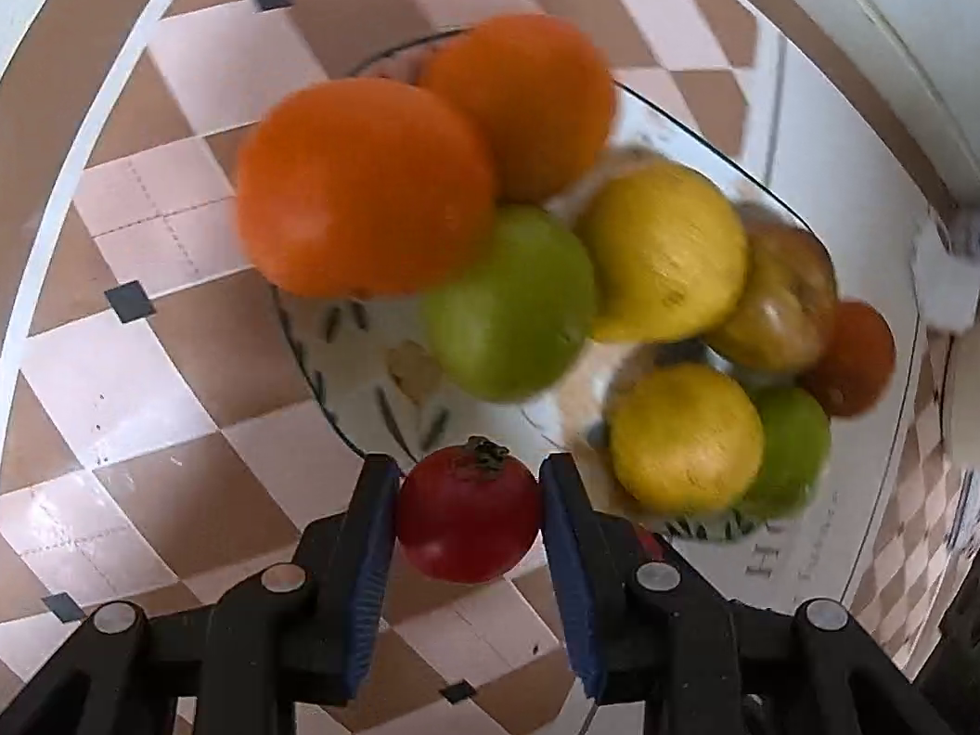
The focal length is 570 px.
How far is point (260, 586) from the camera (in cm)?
7.2
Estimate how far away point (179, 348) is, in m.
0.171
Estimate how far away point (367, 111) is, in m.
0.110
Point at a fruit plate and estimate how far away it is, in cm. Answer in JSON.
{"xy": [385, 395], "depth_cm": 18.3}
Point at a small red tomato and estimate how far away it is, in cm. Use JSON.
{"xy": [468, 512], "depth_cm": 10.8}
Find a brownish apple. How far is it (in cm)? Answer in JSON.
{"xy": [782, 324], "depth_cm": 18.8}
